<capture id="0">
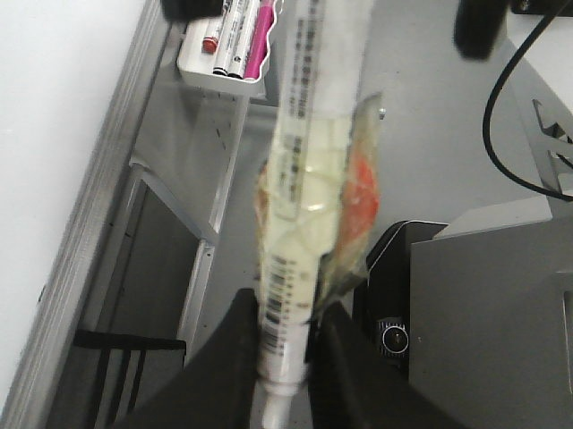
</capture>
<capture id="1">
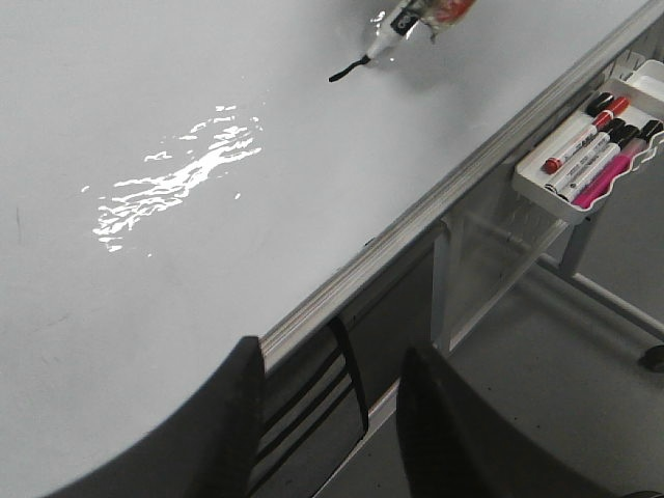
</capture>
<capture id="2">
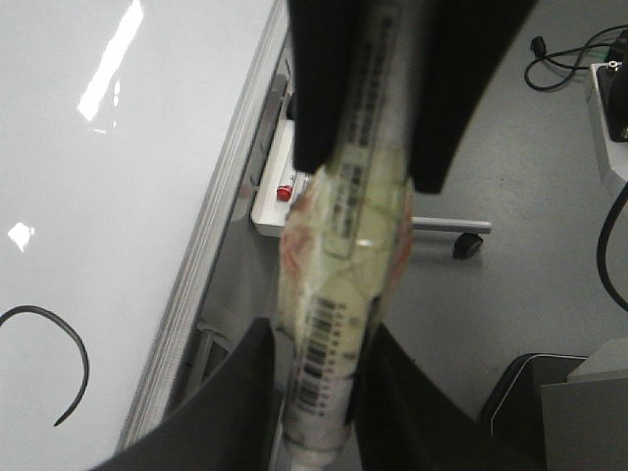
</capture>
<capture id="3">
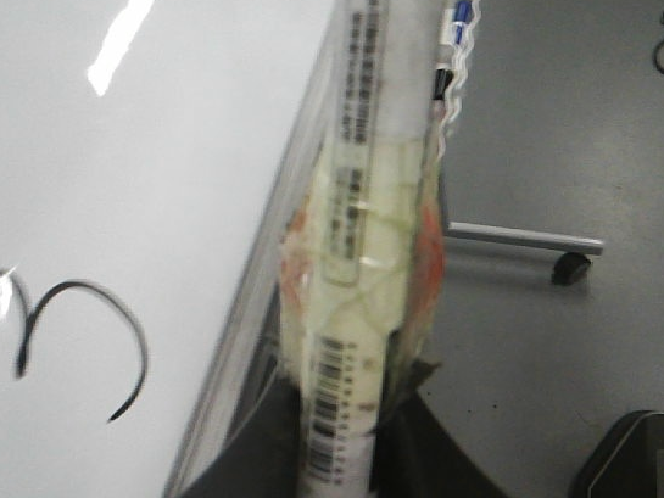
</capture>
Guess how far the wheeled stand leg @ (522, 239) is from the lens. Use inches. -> Roughly 44.3 inches.
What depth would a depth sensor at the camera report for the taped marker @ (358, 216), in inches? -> Roughly 3.3 inches from the viewpoint.
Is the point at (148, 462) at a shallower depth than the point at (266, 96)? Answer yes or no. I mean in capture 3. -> Yes
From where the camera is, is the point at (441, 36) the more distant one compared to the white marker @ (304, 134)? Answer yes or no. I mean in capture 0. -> Yes
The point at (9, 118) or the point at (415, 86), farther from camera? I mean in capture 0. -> The point at (415, 86) lies farther out.
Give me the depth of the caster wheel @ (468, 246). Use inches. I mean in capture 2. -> It's roughly 44.9 inches from the lens.
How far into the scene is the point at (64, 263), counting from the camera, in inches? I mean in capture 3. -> It's 9.3 inches away.
